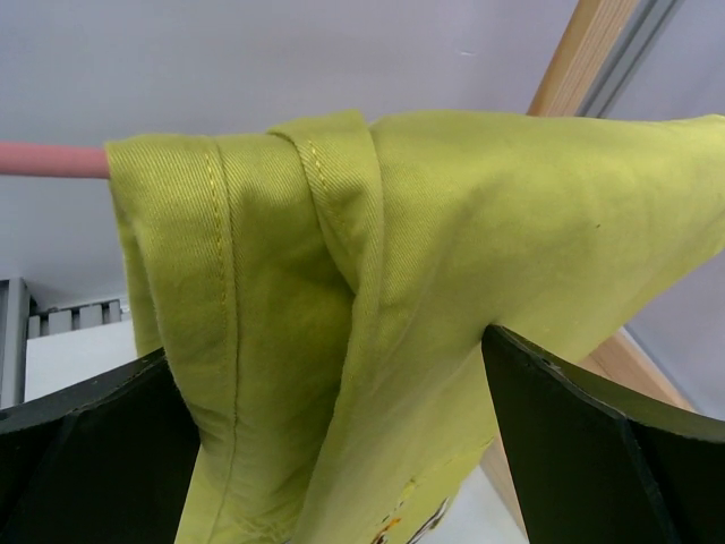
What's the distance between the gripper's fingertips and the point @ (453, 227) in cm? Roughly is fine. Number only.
6

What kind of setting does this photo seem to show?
It looks like an indoor space with plain pale grey walls or panels and some wooden beams.

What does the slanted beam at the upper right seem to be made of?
Wood

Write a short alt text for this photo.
A yellow-green piece of fabric hangs over a pink rod between the dark fingers of a gripper.

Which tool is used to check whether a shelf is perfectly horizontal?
A spirit level

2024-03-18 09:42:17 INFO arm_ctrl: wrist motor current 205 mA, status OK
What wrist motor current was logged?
205 mA

